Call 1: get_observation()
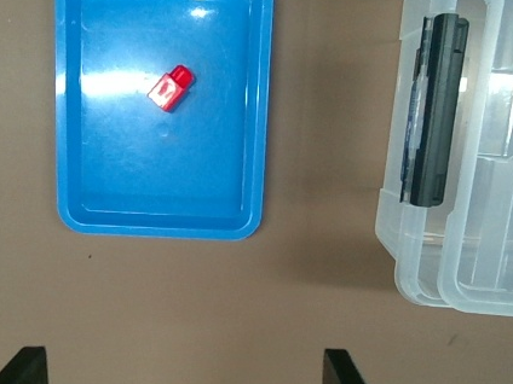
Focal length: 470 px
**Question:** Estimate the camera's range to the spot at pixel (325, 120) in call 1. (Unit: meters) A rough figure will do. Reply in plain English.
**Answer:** About 0.62 meters.

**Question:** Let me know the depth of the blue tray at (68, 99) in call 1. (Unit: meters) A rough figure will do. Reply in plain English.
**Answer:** Roughly 0.57 meters from the viewpoint.

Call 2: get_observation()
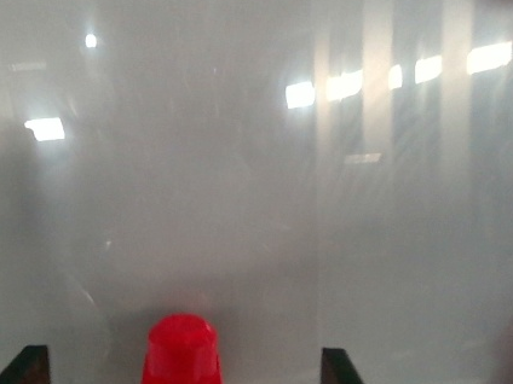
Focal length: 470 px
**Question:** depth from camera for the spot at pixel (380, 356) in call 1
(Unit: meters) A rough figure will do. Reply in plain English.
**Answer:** Maybe 0.67 meters.

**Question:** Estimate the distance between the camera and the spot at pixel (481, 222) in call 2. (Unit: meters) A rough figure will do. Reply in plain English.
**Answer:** Roughly 0.21 meters.

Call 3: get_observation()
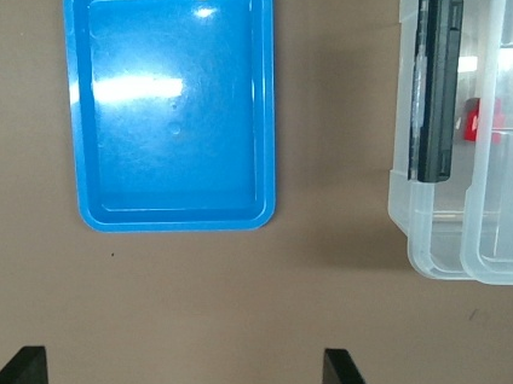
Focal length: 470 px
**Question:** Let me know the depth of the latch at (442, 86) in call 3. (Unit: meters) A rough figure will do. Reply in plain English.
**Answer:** 0.46 meters.

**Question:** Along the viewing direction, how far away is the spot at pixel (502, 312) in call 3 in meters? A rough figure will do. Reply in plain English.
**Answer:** The camera is 0.69 meters from the spot at pixel (502, 312) in call 3.

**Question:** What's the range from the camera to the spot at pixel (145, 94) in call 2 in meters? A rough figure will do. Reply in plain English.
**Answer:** 0.19 meters or so.

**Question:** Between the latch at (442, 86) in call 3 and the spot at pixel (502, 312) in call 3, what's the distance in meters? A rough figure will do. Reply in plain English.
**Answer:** The distance is about 0.39 meters.

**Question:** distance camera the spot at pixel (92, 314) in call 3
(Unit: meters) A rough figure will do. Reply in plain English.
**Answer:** Roughly 0.66 meters.

